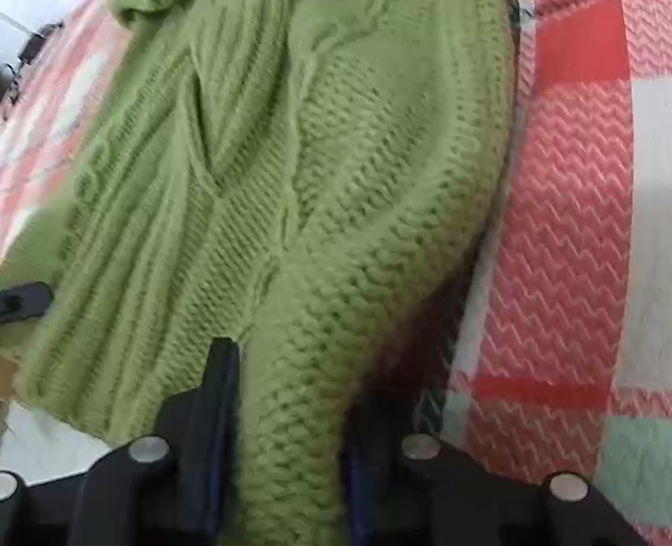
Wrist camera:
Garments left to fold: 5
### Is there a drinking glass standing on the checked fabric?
No, there isn't.

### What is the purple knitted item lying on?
The knitted item is green, not purple; it's on a checked cloth.

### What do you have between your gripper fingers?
A bunched part of the green knitted garment is between my fingers.

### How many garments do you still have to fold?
5 garments

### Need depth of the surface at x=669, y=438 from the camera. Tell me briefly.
Maybe 2.8 in.

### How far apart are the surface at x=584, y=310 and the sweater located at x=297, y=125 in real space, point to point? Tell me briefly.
About 4.0 in.

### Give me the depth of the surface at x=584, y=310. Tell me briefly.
That's 3.6 in.

